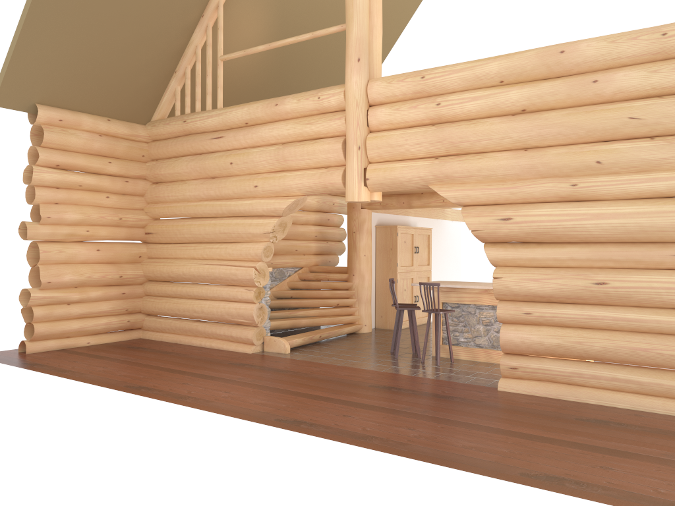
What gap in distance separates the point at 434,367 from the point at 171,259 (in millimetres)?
5770

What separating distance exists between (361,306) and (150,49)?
6.76 meters

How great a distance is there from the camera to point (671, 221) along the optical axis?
6600mm

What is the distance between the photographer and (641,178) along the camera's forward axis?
6.86 metres

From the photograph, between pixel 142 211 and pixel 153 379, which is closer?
pixel 153 379

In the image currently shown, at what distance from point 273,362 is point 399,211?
6.43 m

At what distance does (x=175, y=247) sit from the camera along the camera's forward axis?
11697 millimetres

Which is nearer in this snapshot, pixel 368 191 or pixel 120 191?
pixel 368 191

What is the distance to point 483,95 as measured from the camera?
26.2ft

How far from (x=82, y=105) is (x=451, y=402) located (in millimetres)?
8507

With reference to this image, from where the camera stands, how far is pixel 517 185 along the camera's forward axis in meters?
7.69

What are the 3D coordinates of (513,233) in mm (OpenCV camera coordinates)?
(2304, -255, 7665)

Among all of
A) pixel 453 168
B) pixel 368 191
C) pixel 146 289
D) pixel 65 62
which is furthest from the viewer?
pixel 146 289

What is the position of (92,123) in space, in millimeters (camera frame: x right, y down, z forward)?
(-4617, -2442, 11020)

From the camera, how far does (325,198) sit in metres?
14.0

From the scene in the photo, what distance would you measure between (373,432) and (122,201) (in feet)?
26.0

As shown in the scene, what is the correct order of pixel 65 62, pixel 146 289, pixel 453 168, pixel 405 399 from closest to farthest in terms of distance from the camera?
pixel 405 399
pixel 453 168
pixel 65 62
pixel 146 289

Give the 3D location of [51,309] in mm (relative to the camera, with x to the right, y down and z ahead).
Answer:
(-5141, 1014, 10517)

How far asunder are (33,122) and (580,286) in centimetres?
940

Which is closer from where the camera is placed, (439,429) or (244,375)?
(439,429)

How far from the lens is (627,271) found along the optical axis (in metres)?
6.98

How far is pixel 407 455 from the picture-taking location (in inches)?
207

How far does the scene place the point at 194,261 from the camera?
11.2 metres
